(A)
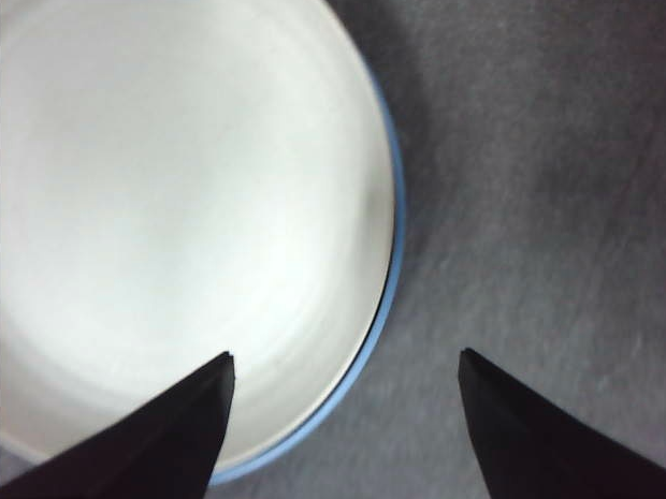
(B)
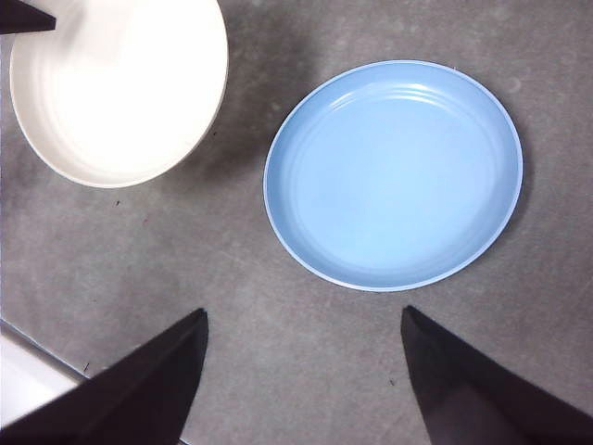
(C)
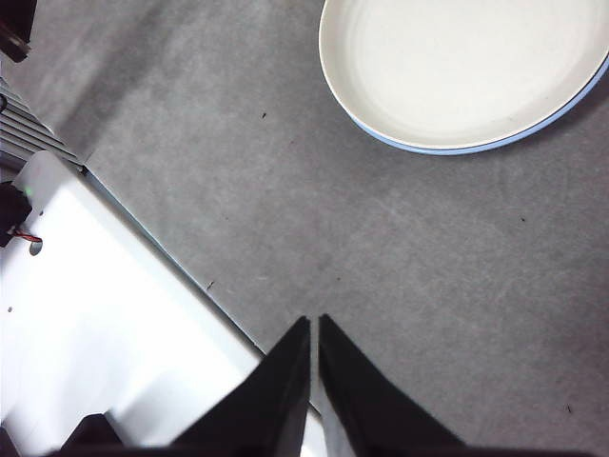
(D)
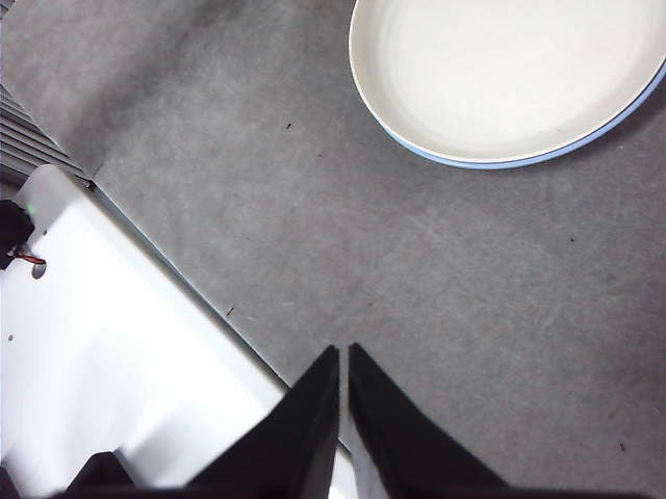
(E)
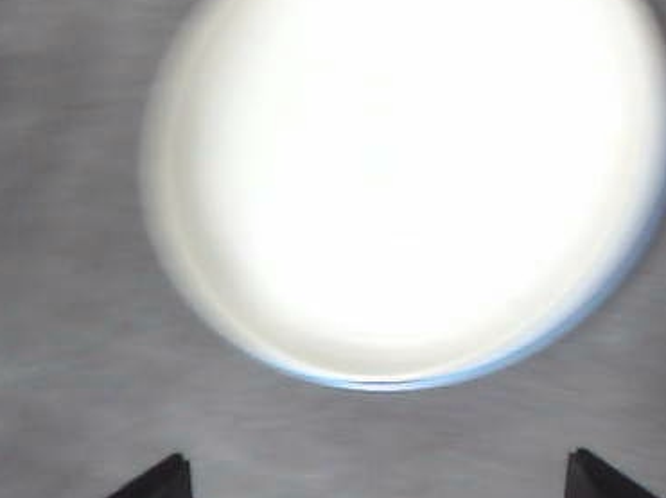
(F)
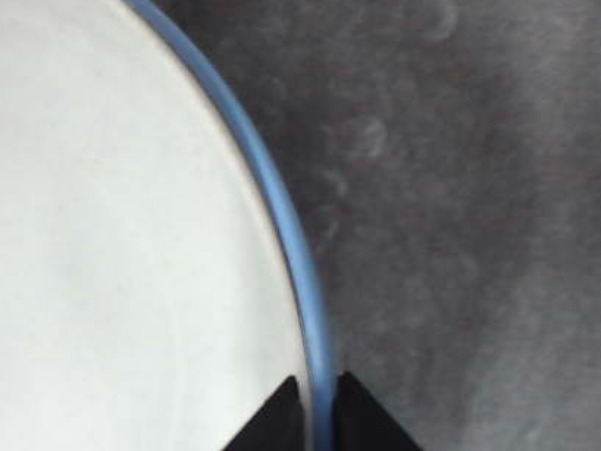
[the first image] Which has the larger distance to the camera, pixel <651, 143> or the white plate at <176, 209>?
white plate at <176, 209>
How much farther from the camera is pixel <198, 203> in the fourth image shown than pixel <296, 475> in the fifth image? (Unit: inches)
3.0
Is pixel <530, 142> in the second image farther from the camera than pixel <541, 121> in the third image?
yes
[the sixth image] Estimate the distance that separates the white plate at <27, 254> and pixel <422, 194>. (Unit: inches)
4.5
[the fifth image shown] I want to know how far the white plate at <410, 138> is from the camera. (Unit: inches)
13.7
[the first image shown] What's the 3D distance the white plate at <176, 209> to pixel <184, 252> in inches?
0.7
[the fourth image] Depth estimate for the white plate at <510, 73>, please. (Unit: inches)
12.5
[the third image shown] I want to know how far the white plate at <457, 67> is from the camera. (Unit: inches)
12.6
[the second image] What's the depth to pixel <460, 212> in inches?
12.6
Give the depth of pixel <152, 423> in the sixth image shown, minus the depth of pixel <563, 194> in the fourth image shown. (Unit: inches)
-5.3
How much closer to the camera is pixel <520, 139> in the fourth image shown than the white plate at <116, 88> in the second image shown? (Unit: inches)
2.6
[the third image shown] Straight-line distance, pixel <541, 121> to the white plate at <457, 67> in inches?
3.3
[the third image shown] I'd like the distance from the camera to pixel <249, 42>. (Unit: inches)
16.3
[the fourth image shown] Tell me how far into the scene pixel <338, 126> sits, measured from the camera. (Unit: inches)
14.5
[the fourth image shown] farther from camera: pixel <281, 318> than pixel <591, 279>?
yes
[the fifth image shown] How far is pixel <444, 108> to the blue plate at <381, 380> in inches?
4.8
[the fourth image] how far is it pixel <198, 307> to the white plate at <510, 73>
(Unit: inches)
11.2
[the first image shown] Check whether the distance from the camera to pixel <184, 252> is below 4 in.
no
